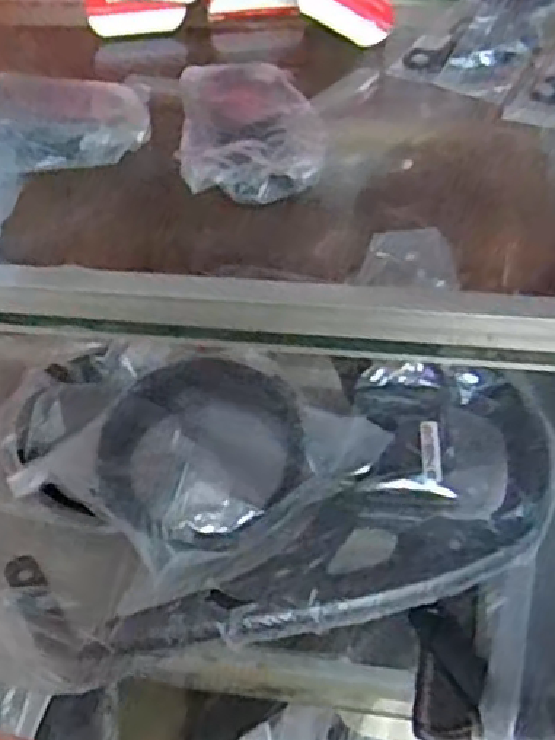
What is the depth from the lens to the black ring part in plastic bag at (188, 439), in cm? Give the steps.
Opposite edges: (97, 451), (305, 451)
Actual size across the view ≈ 15.8 cm
Size in the image = 305 - 97 = 208 px
Focal length ≈ 880 px
Distance = focal length · actual size / size in the image = 880 · 15.8 / 208 = 66.8 cm
